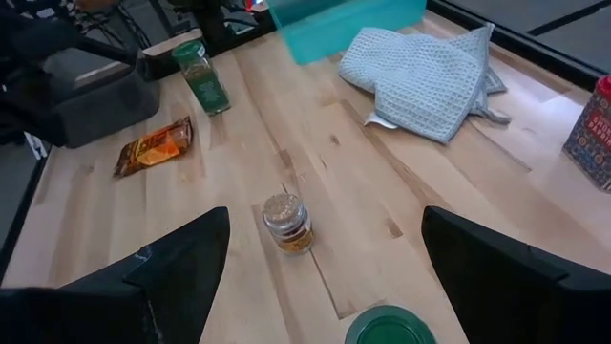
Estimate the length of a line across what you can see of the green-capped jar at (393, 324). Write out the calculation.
Real span ≈ 3.7 cm
Edge pixels: (350, 324), (426, 324)
Span in the image = 426 - 350 = 76 px
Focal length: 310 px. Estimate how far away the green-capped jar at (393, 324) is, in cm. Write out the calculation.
Depth = focal length * real span / span in the image = 310 * 3.7 / 76 = 15.1 cm
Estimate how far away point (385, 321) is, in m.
0.154
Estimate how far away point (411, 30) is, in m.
0.526
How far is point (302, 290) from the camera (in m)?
0.285
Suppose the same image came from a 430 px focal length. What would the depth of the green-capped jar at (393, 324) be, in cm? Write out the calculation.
Depth = focal length * real span / span in the image = 430 * 3.7 / 76 = 20.9 cm
